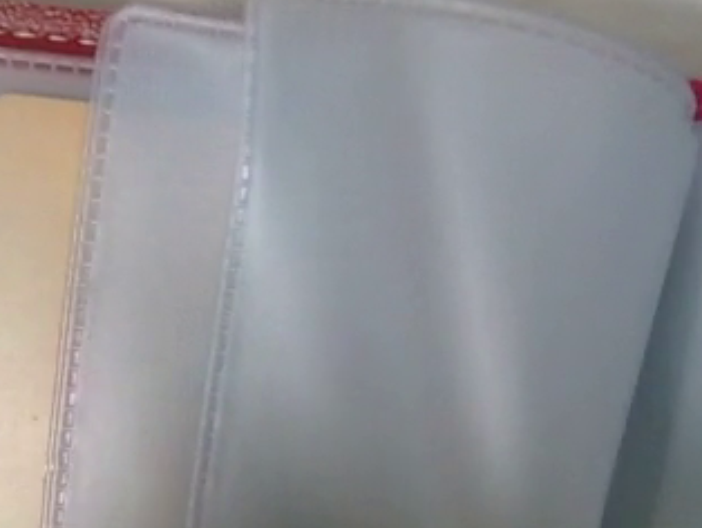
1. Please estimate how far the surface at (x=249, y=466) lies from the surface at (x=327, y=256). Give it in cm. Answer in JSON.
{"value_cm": 2.3}
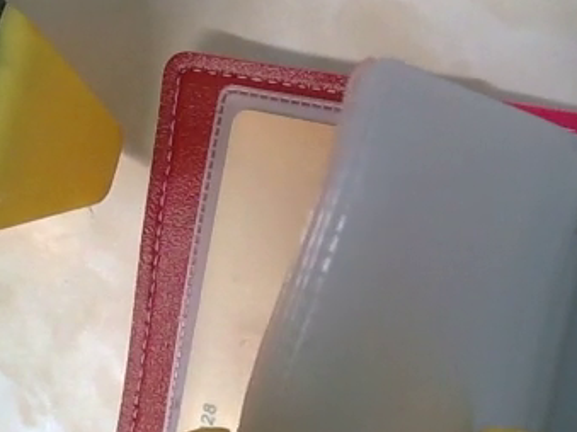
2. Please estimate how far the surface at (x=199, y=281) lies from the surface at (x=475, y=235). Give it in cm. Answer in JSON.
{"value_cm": 5.6}
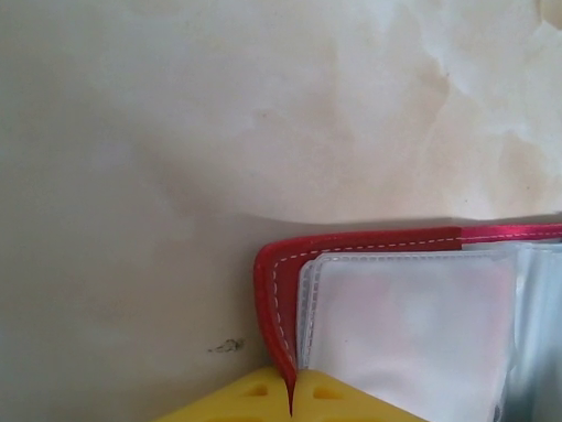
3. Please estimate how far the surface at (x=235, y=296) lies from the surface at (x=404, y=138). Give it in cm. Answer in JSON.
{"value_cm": 5.2}
